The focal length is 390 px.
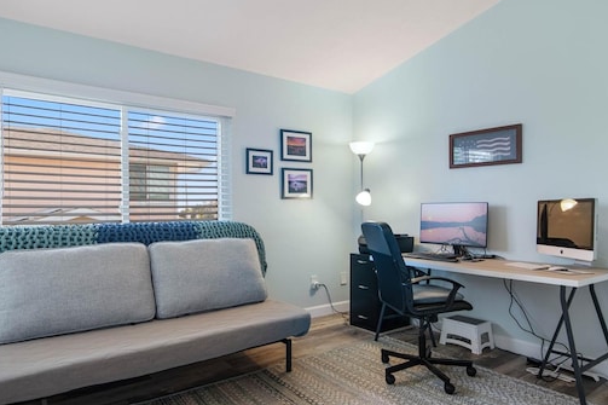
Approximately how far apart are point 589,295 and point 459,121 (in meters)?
1.58

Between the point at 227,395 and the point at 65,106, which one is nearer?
the point at 227,395

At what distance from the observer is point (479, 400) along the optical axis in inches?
86.3

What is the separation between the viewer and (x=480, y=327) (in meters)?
3.00

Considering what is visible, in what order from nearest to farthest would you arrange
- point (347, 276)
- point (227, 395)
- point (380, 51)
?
point (227, 395), point (380, 51), point (347, 276)

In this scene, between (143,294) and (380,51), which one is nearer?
(143,294)

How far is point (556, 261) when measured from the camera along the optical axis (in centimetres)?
278

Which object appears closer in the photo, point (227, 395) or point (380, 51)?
point (227, 395)

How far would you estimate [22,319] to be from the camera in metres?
1.98

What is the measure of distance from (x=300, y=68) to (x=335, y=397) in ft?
8.82

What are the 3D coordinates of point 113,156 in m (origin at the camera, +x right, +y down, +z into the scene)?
(-1.43, -0.34, 2.87)

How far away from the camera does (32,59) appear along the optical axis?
8.15ft

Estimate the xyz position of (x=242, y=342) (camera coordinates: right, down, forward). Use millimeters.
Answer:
(-372, 841, 2292)

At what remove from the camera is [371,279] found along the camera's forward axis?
3.47 metres

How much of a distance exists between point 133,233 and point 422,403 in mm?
2116

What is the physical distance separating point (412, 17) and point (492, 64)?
72cm

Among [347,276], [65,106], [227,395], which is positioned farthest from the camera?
[347,276]

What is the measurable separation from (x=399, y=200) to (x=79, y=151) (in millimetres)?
2761

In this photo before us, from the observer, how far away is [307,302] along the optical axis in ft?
12.5

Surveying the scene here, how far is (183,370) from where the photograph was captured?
2.56 m

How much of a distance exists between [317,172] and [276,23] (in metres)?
1.50

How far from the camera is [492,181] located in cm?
315

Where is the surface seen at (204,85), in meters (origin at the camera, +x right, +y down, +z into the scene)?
(-0.82, -0.96, 3.24)
